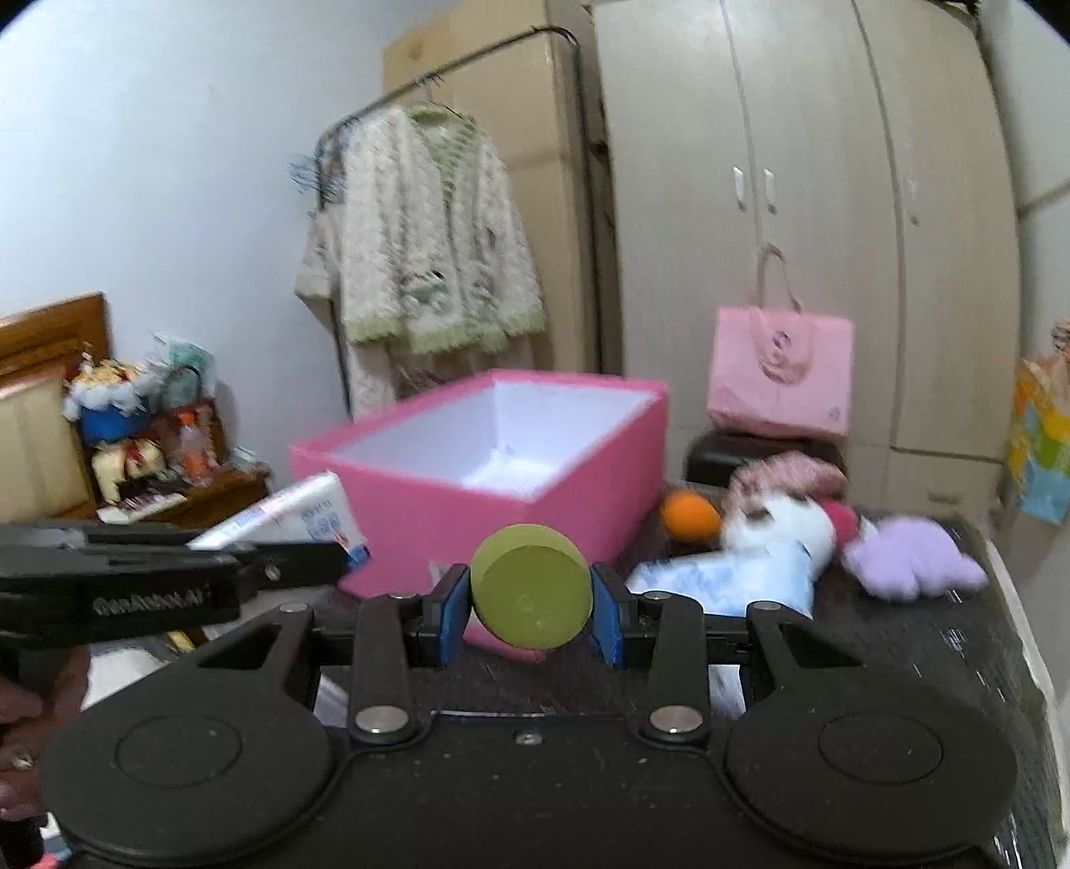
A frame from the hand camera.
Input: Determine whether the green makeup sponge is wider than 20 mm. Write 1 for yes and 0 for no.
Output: 1
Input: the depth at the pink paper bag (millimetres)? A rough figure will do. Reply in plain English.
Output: Its depth is about 941 mm.
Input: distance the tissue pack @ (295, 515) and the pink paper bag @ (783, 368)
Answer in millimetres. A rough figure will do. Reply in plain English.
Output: I get 1014 mm.
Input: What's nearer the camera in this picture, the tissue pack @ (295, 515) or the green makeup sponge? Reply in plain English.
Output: That's the green makeup sponge.
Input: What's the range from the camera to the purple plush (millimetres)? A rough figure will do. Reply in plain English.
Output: Looks like 272 mm.
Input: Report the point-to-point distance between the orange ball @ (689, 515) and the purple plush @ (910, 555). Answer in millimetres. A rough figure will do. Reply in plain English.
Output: Just about 182 mm.
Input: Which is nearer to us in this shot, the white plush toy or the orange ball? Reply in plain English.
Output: Looks like the white plush toy.
